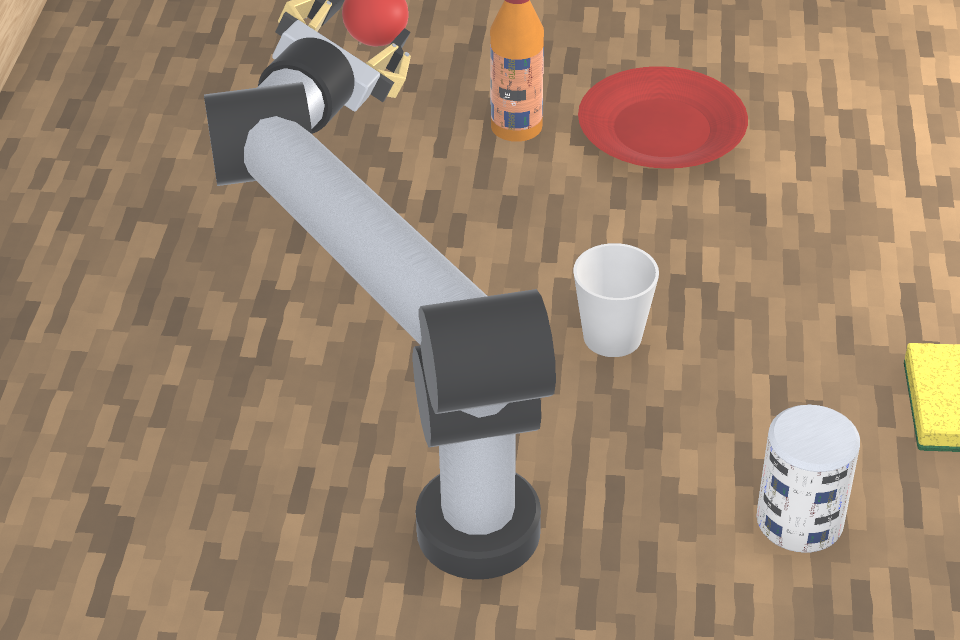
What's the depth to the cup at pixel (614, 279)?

approx. 5.5 feet

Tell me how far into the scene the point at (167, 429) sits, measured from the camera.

approx. 5.3 feet

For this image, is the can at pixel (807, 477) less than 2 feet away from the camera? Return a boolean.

false

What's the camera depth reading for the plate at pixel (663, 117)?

approx. 6.3 feet

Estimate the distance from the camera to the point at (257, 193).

approx. 6.1 feet

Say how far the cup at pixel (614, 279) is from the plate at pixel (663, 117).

approx. 1.1 feet

